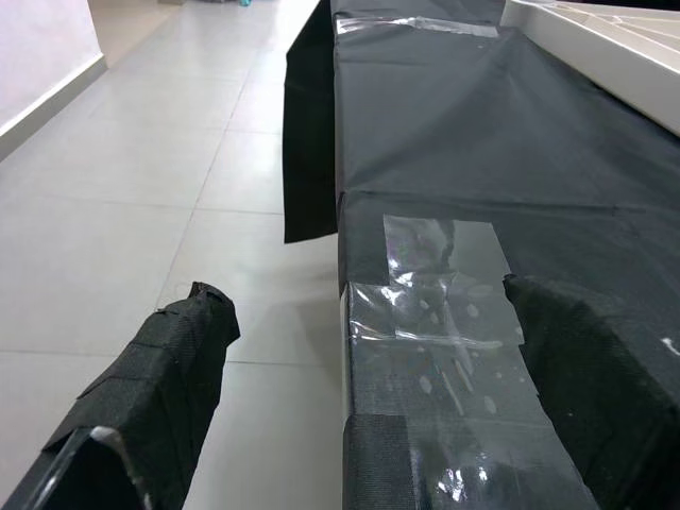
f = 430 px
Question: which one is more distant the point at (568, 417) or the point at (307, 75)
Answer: point at (307, 75)

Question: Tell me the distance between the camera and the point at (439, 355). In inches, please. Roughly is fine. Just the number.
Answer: 6

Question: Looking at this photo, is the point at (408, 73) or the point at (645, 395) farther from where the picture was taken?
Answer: point at (408, 73)

